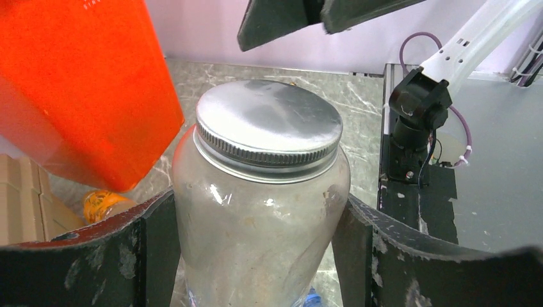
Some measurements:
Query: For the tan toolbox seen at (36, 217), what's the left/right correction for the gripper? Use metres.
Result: 0.245 m to the left, approximately.
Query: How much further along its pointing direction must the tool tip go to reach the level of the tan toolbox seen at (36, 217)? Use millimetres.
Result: Something like 49 mm.
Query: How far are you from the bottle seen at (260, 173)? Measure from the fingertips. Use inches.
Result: Around 2.7 in to the bottle seen at (260, 173).
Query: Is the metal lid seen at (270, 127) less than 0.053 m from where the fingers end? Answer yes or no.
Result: No
